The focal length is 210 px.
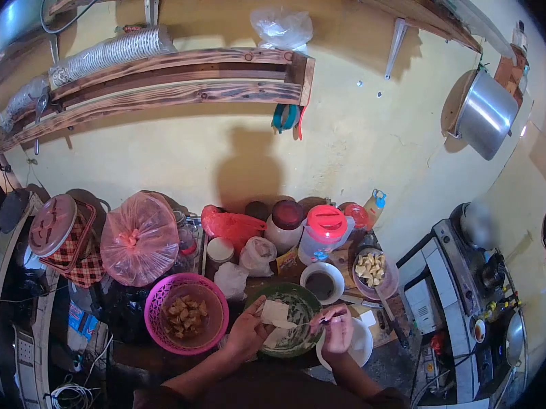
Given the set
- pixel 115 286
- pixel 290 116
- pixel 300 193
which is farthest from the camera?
pixel 300 193

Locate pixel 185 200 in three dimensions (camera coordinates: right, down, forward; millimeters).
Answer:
(-339, -14, 767)

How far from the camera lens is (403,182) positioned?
81.8 cm

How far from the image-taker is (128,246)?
0.512m

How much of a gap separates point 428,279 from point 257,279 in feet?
4.550

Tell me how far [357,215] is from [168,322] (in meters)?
0.795

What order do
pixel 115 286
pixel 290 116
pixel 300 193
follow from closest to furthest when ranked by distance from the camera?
1. pixel 290 116
2. pixel 115 286
3. pixel 300 193

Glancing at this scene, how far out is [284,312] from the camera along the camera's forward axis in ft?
1.324

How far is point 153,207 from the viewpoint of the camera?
2.089ft

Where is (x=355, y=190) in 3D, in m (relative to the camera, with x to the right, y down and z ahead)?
(0.343, -0.056, 0.824)

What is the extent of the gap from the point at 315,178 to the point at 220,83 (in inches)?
20.47

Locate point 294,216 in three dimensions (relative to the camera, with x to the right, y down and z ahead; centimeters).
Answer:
(7.1, 3.9, 69.0)

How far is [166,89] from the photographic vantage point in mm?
271

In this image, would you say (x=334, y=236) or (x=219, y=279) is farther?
(x=334, y=236)

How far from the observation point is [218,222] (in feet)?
2.212

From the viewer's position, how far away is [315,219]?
2.065ft

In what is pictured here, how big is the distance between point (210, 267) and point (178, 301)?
171 millimetres

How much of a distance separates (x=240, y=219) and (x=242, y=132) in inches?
10.73

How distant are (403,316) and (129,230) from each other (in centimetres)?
107.6

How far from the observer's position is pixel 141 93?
0.866 ft

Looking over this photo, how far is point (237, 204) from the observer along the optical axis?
81.1 cm

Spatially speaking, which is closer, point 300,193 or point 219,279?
point 219,279
